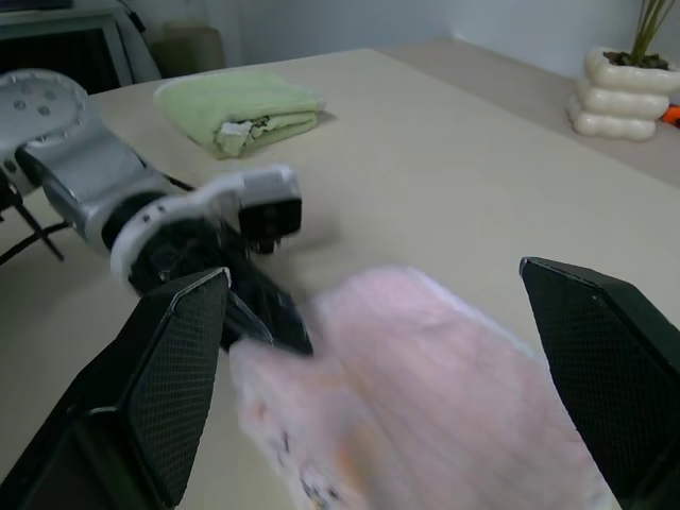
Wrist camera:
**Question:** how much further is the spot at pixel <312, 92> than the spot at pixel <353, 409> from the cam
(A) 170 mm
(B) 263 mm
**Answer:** (B) 263 mm

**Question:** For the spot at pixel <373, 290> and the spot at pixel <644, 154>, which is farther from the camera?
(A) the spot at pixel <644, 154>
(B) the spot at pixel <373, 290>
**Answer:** (A) the spot at pixel <644, 154>

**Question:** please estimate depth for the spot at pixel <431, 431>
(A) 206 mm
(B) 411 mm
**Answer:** (A) 206 mm

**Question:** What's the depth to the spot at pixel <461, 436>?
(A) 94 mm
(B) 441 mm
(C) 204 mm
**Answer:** (C) 204 mm

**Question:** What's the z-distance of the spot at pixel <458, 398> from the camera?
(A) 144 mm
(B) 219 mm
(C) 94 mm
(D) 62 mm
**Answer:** (B) 219 mm

